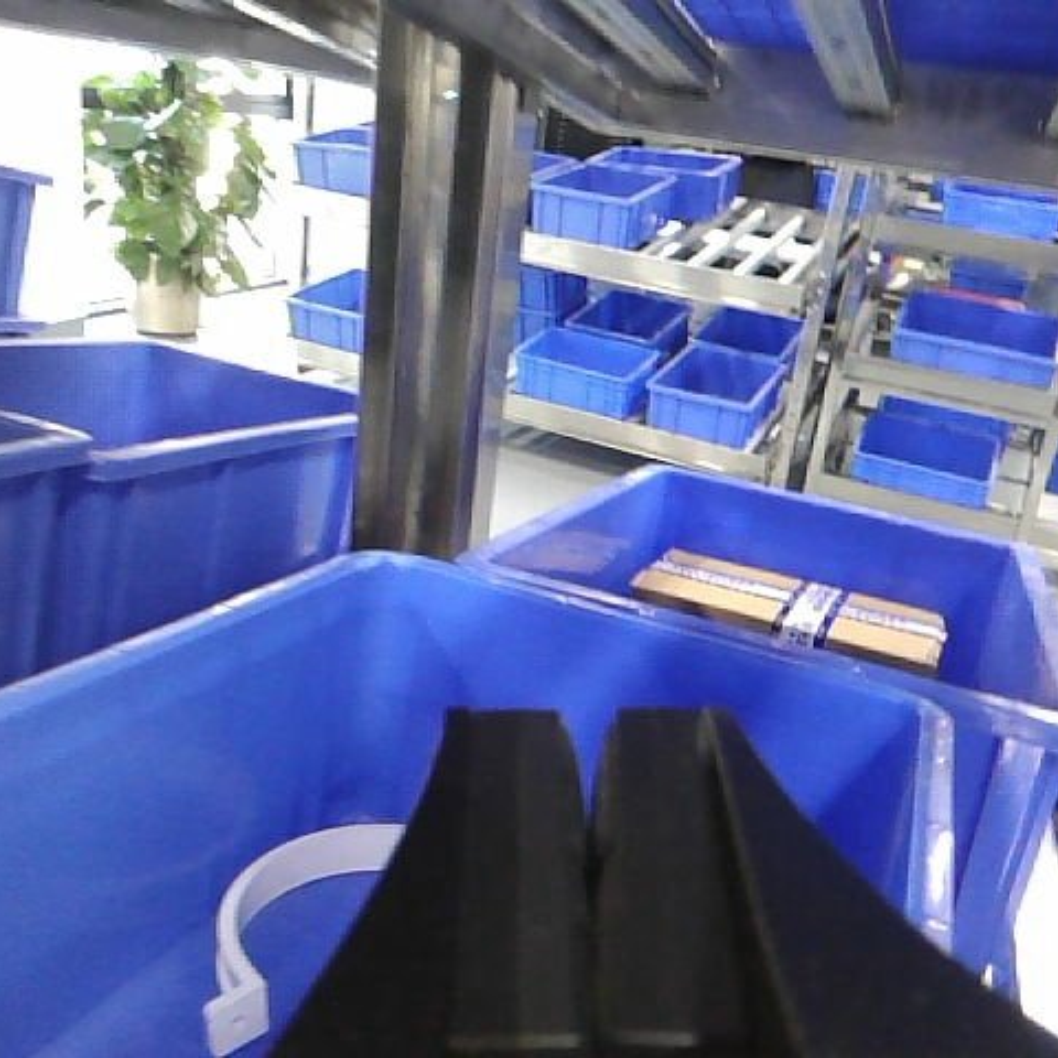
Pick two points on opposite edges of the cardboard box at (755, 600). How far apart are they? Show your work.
Actual size ≈ 25.0 cm
Opposite edges: (642, 573), (942, 646)
Size in the image = √((942 - 642)² + (646 - 573)²) = 309 px
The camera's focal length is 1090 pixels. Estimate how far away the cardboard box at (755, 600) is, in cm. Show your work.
Distance = focal length × actual size / size in the image = 1090 × 25.0 / 309 = 88.2 cm
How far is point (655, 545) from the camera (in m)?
1.023
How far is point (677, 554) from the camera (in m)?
1.011
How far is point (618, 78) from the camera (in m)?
0.871
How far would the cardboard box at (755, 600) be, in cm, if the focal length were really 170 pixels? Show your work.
Distance = focal length × actual size / size in the image = 170 × 25.0 / 309 = 13.8 cm
